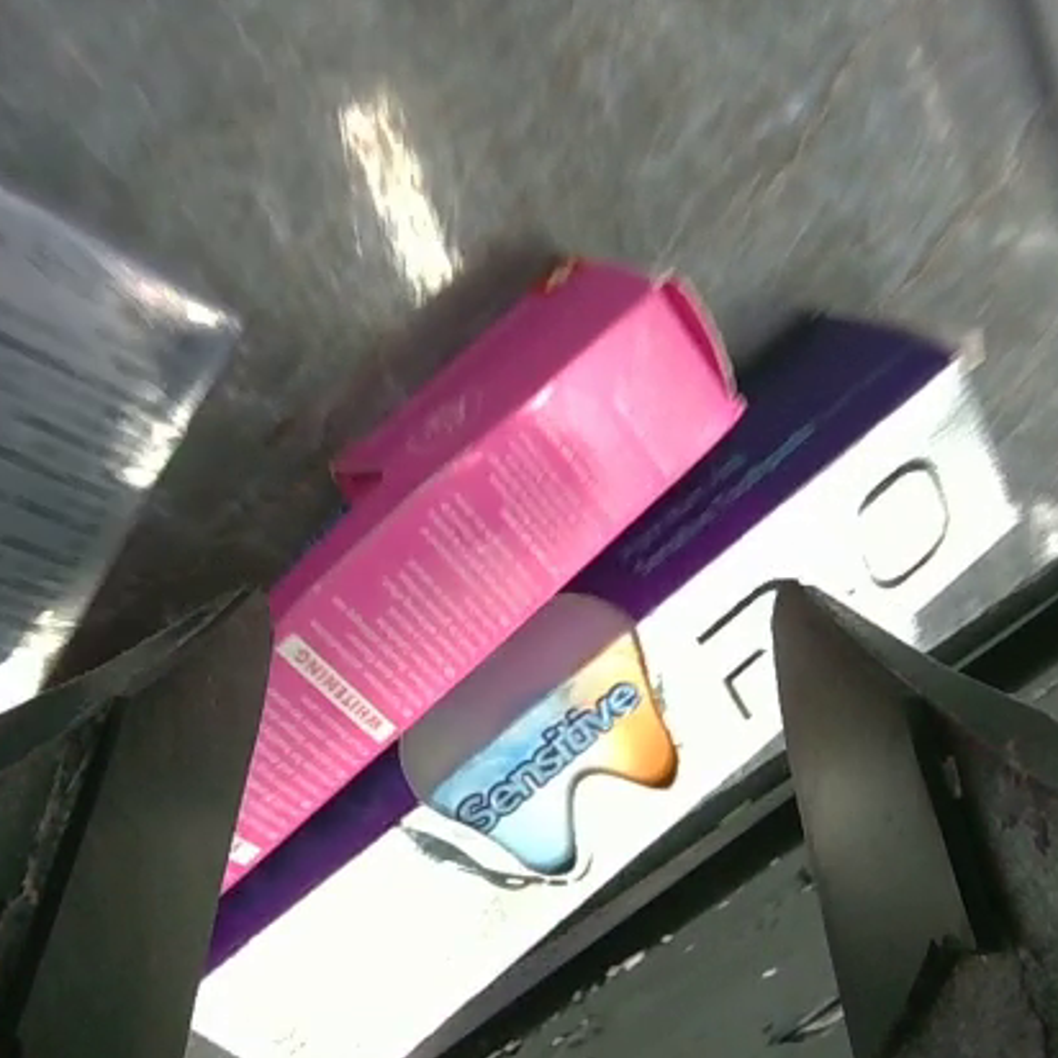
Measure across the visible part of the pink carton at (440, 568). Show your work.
True size ≈ 4.6 cm
Edge pixels: (340, 457), (503, 639)
Size in the image = √((503 − 340)² + (639 − 457)²) = 244 px
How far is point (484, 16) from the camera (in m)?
0.178
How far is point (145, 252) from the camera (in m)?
0.168
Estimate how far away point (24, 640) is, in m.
0.142
